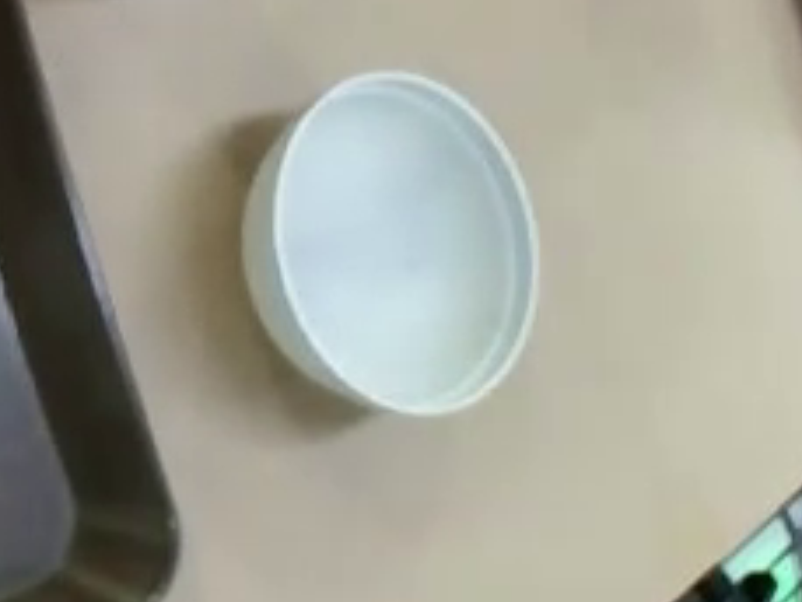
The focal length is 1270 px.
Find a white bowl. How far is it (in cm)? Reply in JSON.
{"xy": [386, 225], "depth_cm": 46.1}
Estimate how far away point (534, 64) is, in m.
0.566
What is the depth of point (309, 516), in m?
0.446
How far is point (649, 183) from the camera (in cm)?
60.8
